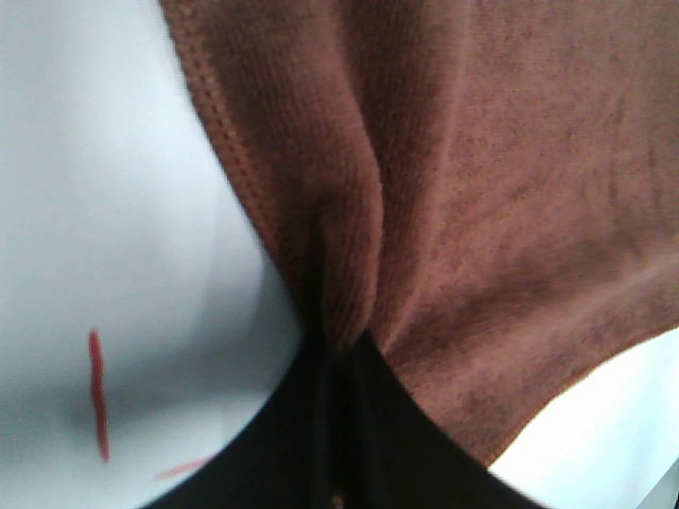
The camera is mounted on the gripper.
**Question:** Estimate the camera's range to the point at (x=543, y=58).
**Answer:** 16.2 cm

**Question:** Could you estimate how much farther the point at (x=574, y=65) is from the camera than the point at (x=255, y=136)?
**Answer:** 6.9 cm

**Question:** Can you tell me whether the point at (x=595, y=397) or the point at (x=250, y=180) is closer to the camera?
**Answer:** the point at (x=250, y=180)

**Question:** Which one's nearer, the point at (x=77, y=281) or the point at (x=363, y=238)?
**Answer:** the point at (x=77, y=281)

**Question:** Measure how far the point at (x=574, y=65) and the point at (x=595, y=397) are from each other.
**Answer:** 16.8 cm

